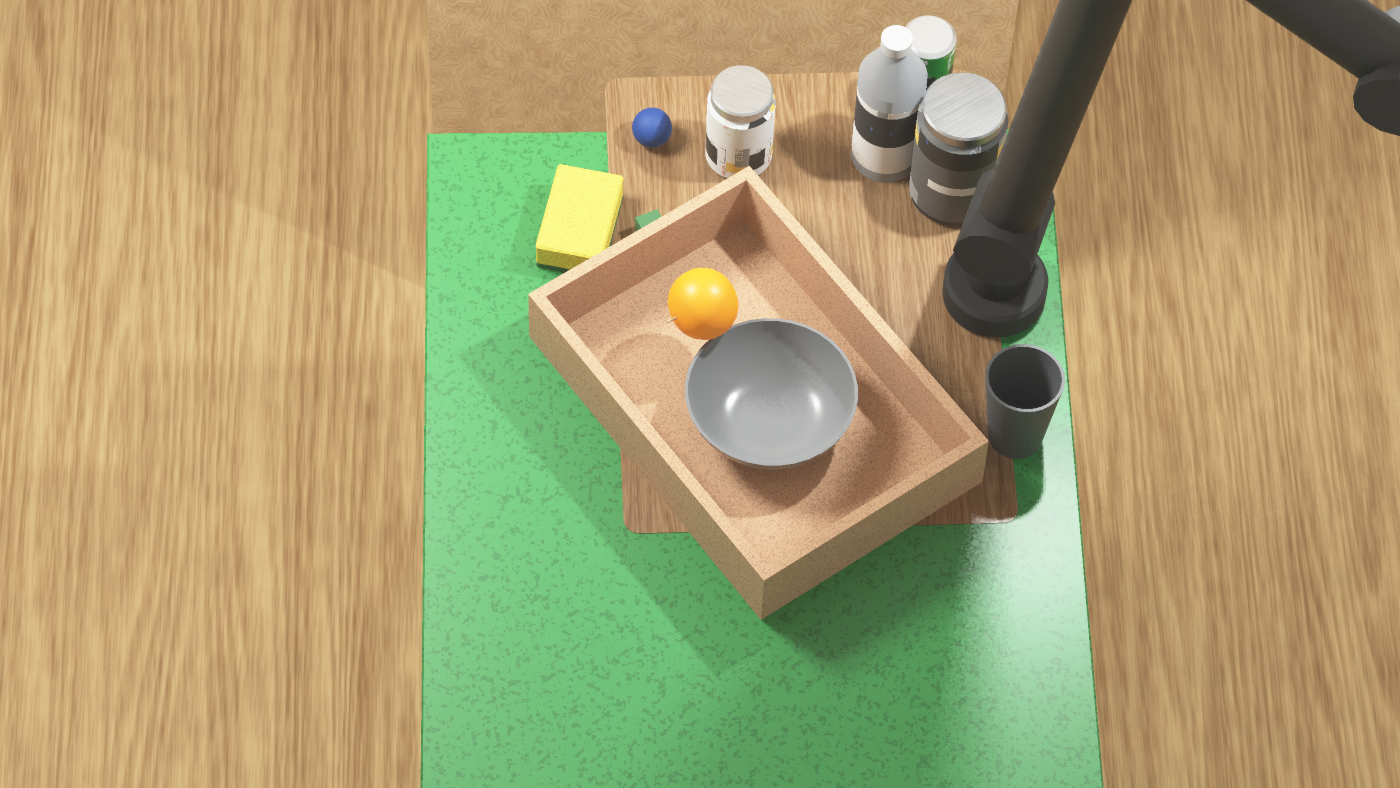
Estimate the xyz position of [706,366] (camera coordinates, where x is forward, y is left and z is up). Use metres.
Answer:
(3.966, -0.006, 0.026)

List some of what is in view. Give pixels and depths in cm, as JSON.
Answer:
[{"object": "jar", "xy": [740, 121], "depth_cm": 403.6}, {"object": "cup", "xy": [1021, 398], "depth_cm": 396.6}]

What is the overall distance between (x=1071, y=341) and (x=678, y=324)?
1.126 metres

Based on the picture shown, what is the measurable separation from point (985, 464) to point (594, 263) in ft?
1.375

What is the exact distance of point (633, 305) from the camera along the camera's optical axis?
4039 millimetres

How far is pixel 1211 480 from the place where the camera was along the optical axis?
4.869m

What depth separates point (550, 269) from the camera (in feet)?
13.331

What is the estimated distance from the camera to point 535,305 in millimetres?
3956

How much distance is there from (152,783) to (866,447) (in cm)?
108.9

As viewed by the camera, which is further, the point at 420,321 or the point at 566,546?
the point at 420,321

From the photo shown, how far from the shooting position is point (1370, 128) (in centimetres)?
514.1

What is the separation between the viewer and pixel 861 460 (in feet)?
12.969

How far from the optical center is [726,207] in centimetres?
404.9

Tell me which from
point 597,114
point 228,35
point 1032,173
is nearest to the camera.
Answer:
point 1032,173

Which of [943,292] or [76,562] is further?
[76,562]

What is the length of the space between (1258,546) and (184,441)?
4.121 ft

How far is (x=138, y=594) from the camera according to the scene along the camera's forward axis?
4757 mm

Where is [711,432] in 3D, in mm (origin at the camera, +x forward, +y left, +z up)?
(3943, -11, -36)
